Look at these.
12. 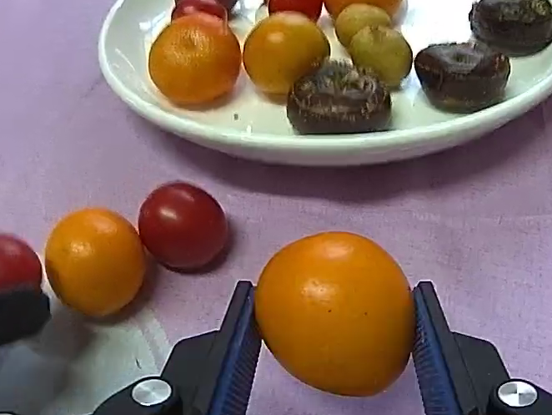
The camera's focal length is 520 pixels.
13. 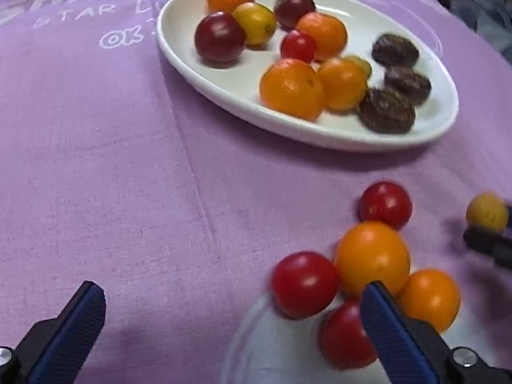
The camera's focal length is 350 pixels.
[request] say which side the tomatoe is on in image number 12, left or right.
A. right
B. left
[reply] B. left
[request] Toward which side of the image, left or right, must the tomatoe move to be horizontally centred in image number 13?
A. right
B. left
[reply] B. left
